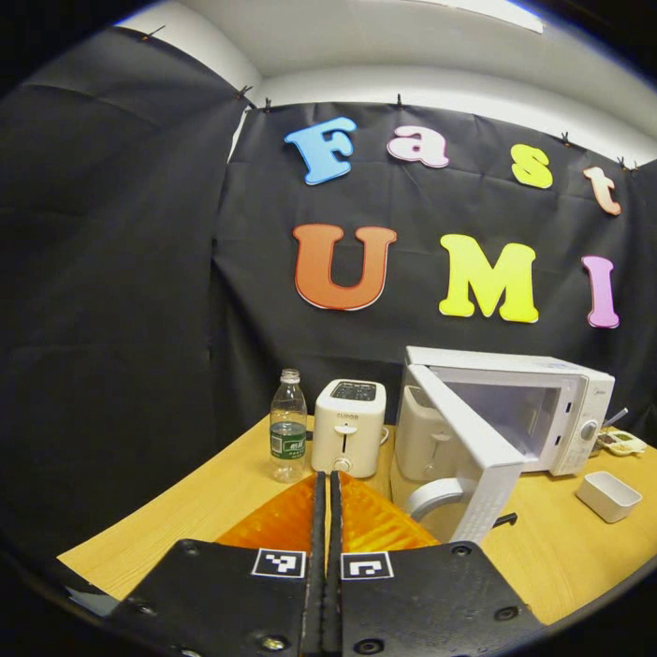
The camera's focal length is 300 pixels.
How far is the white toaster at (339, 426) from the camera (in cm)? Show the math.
Real size ≈ 10.8 cm
Opposite edges: (316, 424), (382, 431)
Apparent size = √((382 − 316)² + (431 − 424)²) = 66 px
Distance = focal length × real size ÷ apparent size = 300 × 10.8 ÷ 66 = 49.1 cm
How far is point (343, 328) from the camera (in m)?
0.836
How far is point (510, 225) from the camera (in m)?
0.801
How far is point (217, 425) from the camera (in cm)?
87.8
